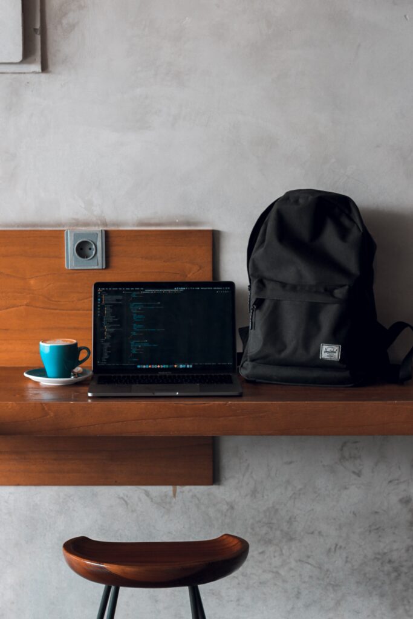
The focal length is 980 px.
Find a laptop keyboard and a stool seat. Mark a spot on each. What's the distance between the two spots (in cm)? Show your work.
Laptop keyboard: pixel (165, 379), depth ≈ 201.4 cm
Stool seat: pixel (156, 561), depth ≈ 186.9 cm
Difference in the image plane ≈ 34.0 cm
Depth difference = 201.4 - 186.9 = 14.5 cm
Straight-line distance = √(difference in the image plane² + depth difference²) = √(34.0² + 14.5²) = 37.0 cm
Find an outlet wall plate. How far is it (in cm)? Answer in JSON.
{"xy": [84, 249], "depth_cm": 221.5}
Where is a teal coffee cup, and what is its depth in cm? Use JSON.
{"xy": [61, 356], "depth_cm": 204.2}
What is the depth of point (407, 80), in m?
2.20
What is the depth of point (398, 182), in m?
2.22
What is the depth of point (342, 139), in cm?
221.1
